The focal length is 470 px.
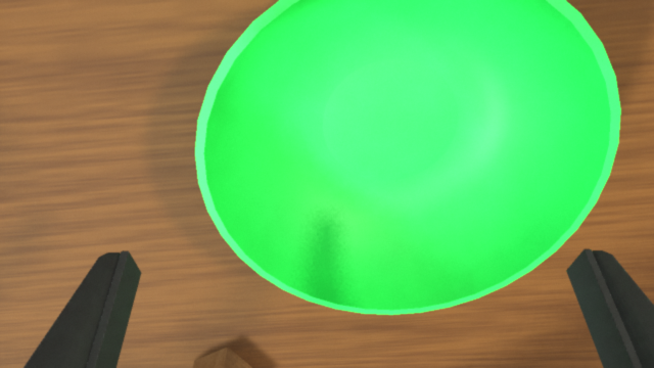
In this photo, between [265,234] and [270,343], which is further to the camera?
[270,343]

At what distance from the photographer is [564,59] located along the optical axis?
0.502 feet

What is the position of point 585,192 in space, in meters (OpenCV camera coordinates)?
(0.094, 0.003, 0.170)

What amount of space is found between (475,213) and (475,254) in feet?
0.059

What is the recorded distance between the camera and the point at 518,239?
194mm

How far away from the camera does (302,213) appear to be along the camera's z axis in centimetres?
20.8

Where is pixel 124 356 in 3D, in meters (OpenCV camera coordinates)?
(-0.127, 0.108, 0.293)

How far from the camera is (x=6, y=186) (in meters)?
0.219

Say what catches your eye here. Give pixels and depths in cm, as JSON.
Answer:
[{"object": "bowl", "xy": [406, 146], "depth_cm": 20.2}]

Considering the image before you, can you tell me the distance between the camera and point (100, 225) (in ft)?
0.762

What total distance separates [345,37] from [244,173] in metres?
0.065

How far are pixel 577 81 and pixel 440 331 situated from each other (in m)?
0.175

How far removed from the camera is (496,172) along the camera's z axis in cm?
20.0

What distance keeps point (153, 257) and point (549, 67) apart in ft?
0.666

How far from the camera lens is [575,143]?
17.0 centimetres

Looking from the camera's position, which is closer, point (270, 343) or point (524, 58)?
point (524, 58)

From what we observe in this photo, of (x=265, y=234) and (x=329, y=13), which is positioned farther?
(x=265, y=234)

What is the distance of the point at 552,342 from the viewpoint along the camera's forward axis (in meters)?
0.285
